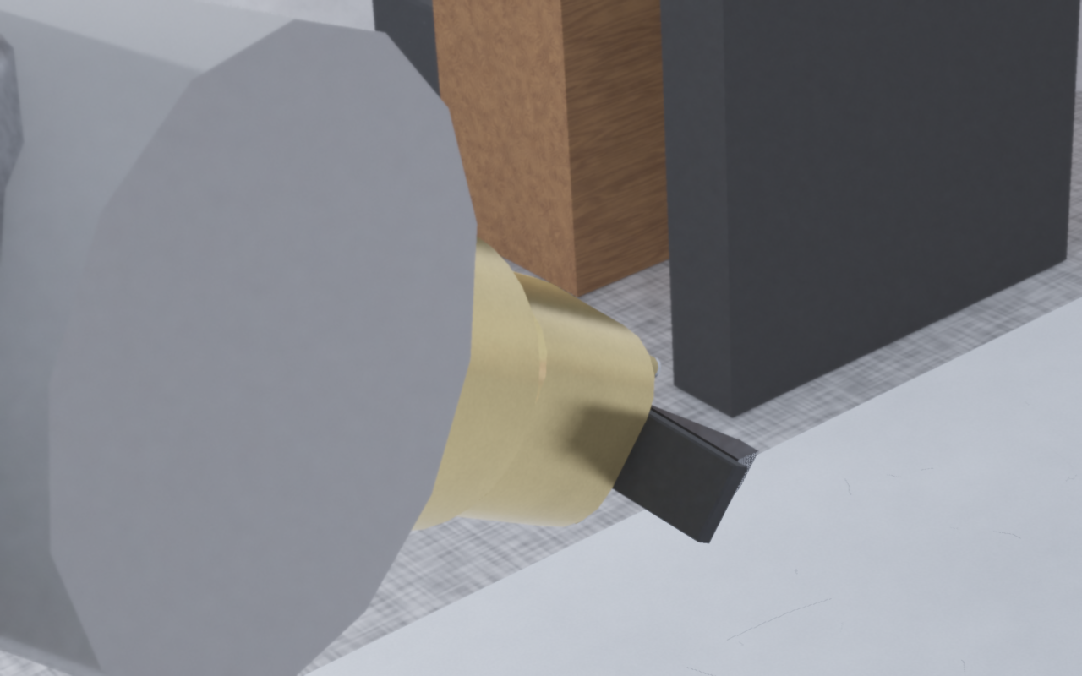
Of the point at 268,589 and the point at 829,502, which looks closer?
the point at 268,589

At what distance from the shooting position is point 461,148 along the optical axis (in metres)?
2.58

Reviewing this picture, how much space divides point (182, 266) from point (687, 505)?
0.20m

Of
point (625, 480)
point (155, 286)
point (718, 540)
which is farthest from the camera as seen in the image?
point (718, 540)

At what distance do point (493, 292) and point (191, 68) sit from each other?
5.36 inches

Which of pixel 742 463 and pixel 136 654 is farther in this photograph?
pixel 742 463

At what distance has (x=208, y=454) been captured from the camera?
336mm

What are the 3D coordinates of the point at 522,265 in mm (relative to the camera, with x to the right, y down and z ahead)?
(-19, -76, 2558)

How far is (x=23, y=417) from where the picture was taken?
30.8 centimetres

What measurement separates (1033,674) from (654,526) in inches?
5.28

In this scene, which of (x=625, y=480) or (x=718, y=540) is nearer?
(x=625, y=480)

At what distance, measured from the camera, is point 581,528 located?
212.3 cm

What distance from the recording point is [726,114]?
2.12 meters

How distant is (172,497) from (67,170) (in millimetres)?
48

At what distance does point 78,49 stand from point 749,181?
1858mm

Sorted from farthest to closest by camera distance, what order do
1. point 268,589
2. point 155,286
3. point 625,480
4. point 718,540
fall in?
point 718,540 > point 625,480 > point 268,589 > point 155,286

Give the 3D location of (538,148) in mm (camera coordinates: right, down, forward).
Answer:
(-3, -192, 2458)

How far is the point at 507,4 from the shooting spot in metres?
2.41

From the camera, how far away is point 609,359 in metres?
0.49

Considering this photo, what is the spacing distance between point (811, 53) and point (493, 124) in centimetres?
45.7

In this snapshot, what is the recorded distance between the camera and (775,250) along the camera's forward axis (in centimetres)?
222.1

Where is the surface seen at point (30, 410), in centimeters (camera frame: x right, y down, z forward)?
(-6.4, 0.9, 30.7)

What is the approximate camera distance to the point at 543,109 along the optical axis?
95.54 inches
